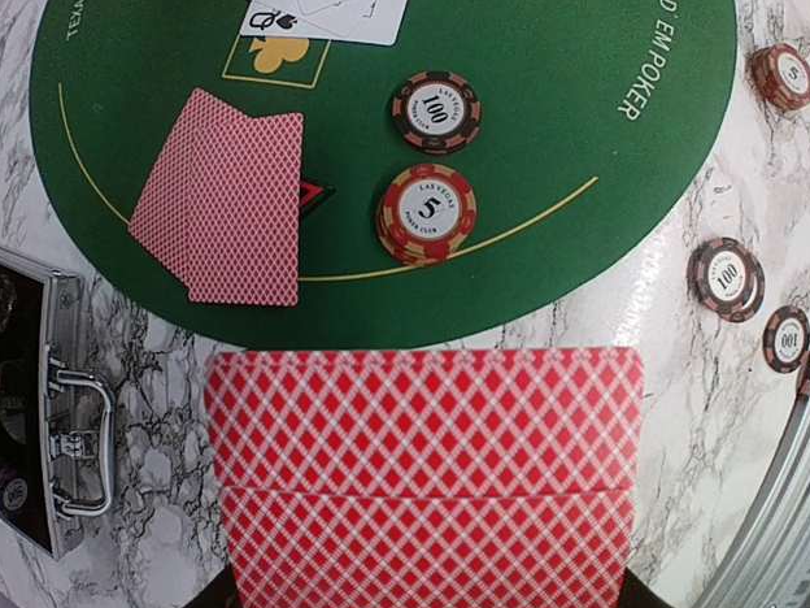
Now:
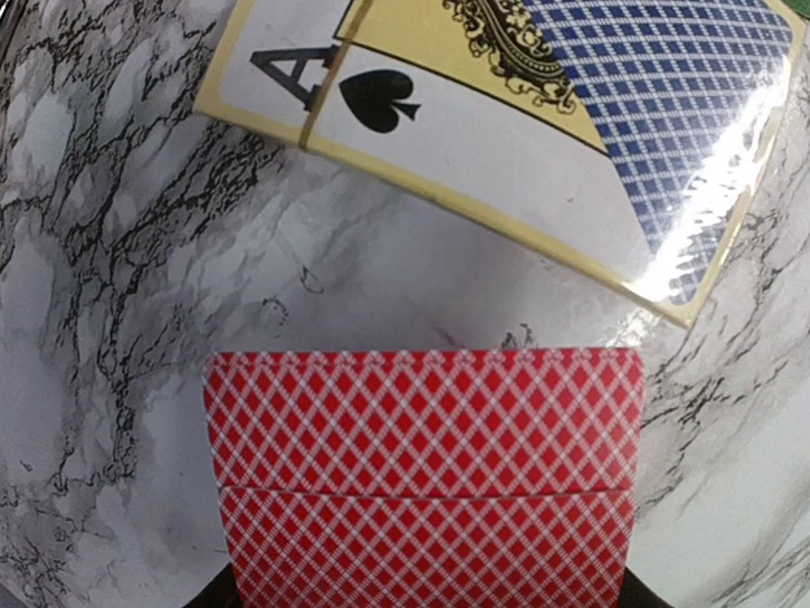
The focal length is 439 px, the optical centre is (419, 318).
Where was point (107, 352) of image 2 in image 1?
[215, 546]
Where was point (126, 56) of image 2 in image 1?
[185, 437]
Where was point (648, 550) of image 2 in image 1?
hidden
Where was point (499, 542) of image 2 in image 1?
moved
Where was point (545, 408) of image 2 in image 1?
moved
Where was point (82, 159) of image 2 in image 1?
[181, 476]
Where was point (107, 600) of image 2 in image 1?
out of view
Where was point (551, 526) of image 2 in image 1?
moved
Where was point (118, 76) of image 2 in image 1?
[185, 445]
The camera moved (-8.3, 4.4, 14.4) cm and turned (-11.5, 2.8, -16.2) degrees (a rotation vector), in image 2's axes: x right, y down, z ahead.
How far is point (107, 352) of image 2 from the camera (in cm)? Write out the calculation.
Same point in image 1: (215, 546)
Lens distortion: too large to triangulate
Depth ~ 9.6 cm
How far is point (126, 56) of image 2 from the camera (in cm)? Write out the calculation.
Same point in image 1: (185, 437)
Lens distortion: too large to triangulate
Depth ~ 7.3 cm
